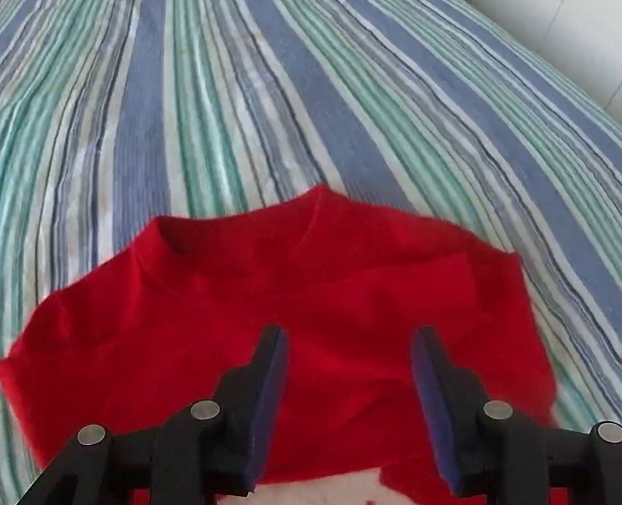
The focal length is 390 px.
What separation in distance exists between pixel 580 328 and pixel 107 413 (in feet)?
1.18

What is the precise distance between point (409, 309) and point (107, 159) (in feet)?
0.94

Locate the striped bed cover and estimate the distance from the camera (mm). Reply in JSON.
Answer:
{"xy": [223, 39], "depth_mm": 478}

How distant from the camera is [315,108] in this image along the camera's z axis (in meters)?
0.38

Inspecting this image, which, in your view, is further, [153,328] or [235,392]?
[153,328]

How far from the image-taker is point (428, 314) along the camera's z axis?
25.2cm

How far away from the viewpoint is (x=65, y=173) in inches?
11.84

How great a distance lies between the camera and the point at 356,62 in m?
0.46

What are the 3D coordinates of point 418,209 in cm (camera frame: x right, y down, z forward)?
(9.0, -3.6, 31.6)

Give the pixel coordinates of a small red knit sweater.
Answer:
(287, 324)

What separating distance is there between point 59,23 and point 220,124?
502mm

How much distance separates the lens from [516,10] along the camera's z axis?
3.879ft

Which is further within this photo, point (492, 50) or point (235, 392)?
point (492, 50)

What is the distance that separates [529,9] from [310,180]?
1467mm

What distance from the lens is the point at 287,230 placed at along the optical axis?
283 mm

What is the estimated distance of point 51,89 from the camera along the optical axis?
1.232ft

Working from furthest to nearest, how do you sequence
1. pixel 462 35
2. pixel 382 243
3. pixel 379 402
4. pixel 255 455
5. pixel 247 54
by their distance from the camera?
pixel 462 35 > pixel 247 54 > pixel 382 243 > pixel 379 402 > pixel 255 455

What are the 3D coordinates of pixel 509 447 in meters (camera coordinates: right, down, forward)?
(0.038, 0.039, 0.062)

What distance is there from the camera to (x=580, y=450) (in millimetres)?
63
